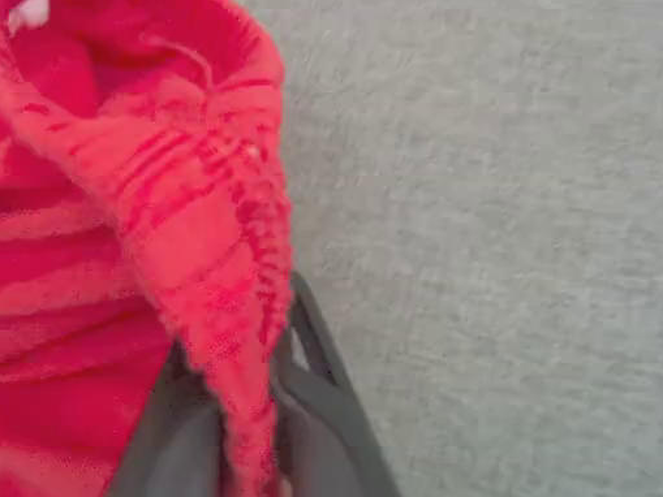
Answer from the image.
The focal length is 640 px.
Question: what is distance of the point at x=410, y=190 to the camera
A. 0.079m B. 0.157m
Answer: B

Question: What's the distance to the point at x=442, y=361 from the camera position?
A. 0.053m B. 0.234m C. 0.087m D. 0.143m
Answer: D

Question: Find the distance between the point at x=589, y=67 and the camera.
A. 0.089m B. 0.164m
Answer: B

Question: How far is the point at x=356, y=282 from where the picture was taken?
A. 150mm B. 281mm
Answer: A

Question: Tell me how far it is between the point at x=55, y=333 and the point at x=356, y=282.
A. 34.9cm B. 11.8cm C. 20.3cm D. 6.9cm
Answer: D

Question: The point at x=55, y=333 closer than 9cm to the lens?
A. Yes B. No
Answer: B

